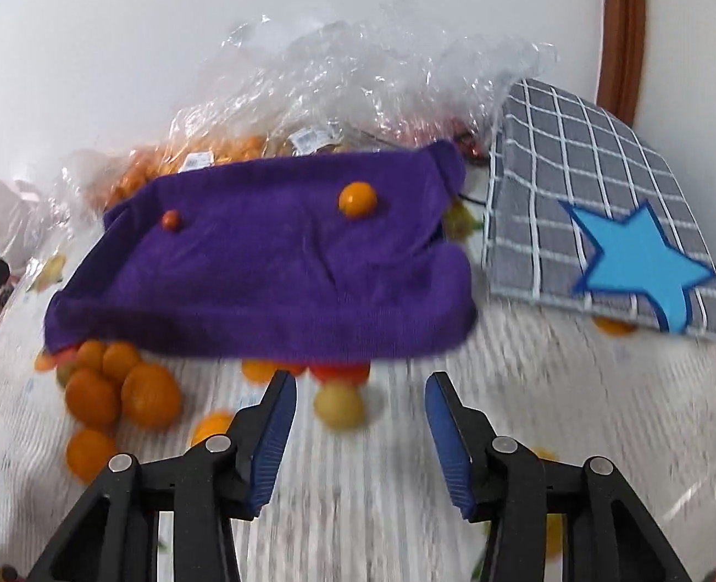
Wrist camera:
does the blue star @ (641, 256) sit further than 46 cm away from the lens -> No
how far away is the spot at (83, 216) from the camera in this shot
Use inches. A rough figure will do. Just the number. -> 14
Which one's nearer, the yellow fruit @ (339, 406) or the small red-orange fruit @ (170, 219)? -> yellow fruit
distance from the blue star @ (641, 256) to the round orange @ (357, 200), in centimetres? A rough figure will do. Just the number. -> 25
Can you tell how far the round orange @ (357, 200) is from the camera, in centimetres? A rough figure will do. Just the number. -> 28
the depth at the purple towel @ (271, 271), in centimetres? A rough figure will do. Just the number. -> 25
